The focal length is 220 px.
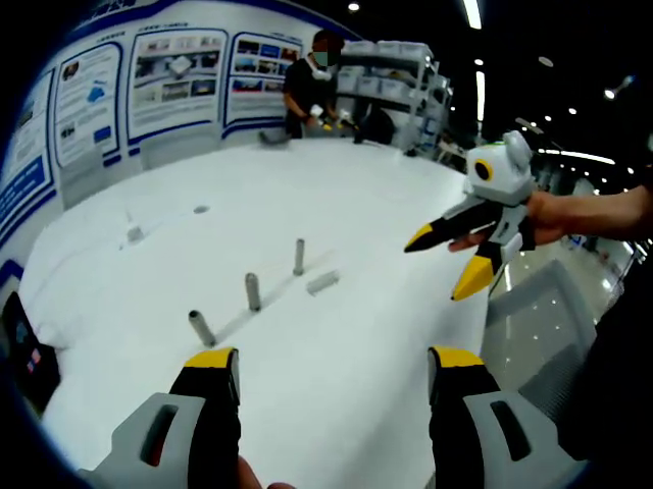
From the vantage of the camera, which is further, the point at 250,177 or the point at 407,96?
the point at 407,96

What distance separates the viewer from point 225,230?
380 mm

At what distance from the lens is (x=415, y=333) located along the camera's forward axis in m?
0.257

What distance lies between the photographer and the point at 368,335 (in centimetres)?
24.9

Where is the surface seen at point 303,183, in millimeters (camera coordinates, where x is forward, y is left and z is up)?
(609, 77, 192)

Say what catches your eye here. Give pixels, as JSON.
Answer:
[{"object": "wall posters", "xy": [179, 76]}]

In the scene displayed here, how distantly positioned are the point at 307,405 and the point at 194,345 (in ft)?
0.471

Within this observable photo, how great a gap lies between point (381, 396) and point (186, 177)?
778mm

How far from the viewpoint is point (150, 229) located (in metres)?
0.344

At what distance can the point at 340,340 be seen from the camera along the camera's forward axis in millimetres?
240

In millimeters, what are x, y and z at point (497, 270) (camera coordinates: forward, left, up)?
(153, -152, -19)

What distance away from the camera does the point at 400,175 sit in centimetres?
86.0

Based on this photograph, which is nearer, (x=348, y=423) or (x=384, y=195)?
(x=348, y=423)

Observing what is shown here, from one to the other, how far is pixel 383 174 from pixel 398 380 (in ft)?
2.557

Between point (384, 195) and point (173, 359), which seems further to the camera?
point (384, 195)

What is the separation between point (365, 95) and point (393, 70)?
1.614m

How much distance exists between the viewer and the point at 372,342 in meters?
0.241

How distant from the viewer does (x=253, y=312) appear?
0.253m
